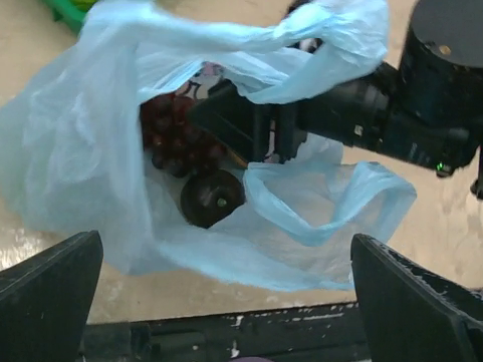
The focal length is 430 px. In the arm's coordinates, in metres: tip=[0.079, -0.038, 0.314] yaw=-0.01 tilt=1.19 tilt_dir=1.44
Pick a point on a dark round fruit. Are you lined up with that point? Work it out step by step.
Dark round fruit: at (213, 191)
Going straight down, the gripper lands at: (146, 292)
Gap right in the image ≈ 0.053 m
Gap up in the image ≈ 0.094 m
Image right, in the arm's axes = (cos(yaw), sin(yaw)) = (cos(-0.01), sin(-0.01)) = (1.000, -0.010)
Image up, in the arm's axes = (-sin(yaw), cos(yaw)) = (0.010, 1.000)
Move = gap right × image right + gap up × image up = 0.053 × (1.000, -0.010) + 0.094 × (0.010, 1.000) = (0.054, 0.093) m
New position = tip + move = (0.079, -0.038) + (0.054, 0.093) = (0.133, 0.055) m
Distance to move = √(0.054² + 0.093²) = 0.108 m
Lined up (within 0.02 m)? 0.108 ≥ 0.02, so no
